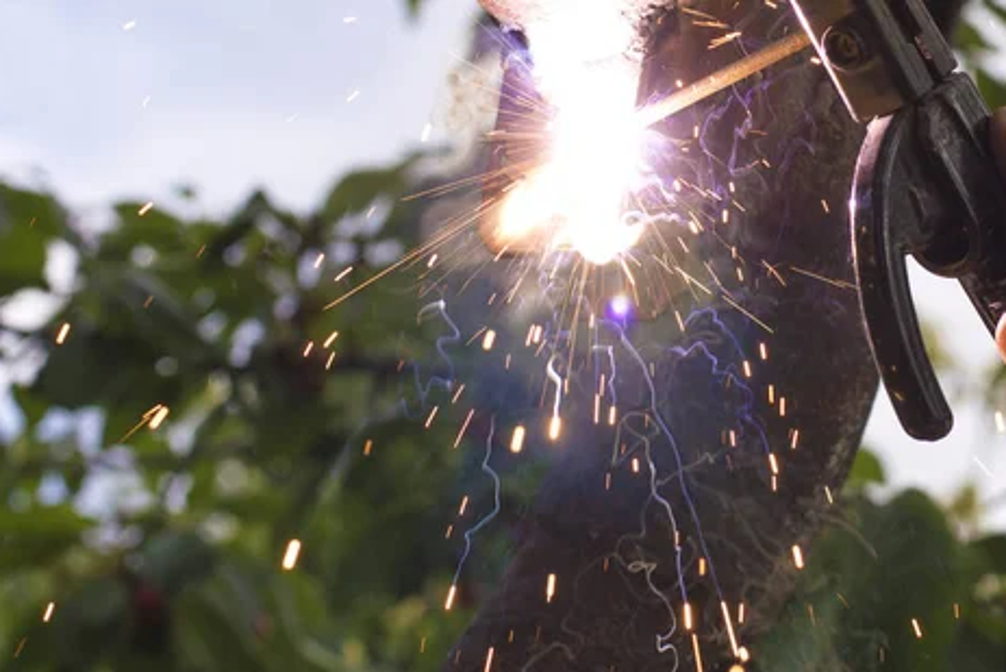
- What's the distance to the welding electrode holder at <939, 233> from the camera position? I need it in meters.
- Somewhere near 0.519 m.
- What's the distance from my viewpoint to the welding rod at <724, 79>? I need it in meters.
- It's about 0.571 m away.
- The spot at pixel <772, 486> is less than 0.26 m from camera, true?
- no
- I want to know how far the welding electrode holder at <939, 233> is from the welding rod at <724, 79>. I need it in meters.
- I'd say 0.087 m.
